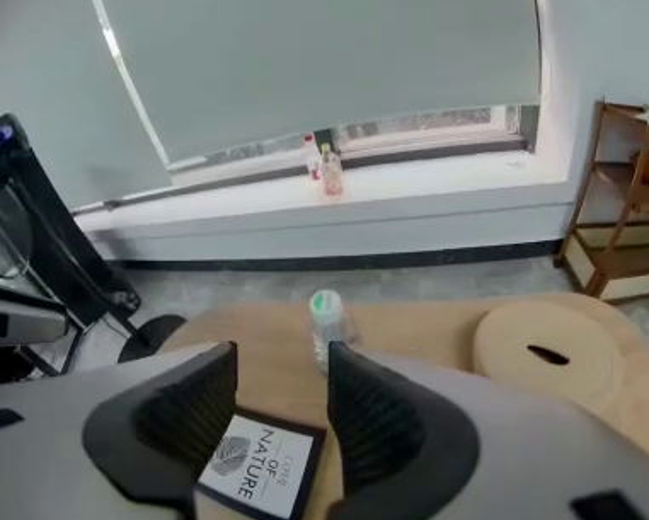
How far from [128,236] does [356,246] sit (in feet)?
4.78

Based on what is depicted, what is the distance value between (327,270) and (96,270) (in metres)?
1.52

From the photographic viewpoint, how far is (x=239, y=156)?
141.0cm

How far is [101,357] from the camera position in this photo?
1.16 m

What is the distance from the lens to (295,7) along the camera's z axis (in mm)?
716

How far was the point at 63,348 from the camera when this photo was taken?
114.3cm

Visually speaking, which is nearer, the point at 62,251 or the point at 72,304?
the point at 62,251

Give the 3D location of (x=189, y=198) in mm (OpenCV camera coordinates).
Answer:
(-836, -367, 1440)

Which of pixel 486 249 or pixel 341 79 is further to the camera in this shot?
pixel 486 249

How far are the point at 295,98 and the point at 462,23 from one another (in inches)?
30.03

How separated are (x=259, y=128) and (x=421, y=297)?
1.08 metres

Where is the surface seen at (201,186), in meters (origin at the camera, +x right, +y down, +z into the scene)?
(-0.767, -0.449, 1.460)

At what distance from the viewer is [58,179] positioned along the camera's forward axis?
1.43 meters

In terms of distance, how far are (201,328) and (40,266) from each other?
140.5cm

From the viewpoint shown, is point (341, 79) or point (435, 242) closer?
point (341, 79)

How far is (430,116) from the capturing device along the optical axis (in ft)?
4.02

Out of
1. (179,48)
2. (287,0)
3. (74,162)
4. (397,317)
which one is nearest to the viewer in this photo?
(397,317)

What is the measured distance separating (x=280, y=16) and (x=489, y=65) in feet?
2.91

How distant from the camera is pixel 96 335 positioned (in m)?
1.28

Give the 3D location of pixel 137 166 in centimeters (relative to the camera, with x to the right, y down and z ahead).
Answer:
(-117.1, -56.1, 128.7)

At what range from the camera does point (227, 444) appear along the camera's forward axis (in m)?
0.40

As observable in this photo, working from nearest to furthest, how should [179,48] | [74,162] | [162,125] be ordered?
[179,48] < [162,125] < [74,162]

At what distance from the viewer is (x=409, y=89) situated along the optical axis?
36.45 inches
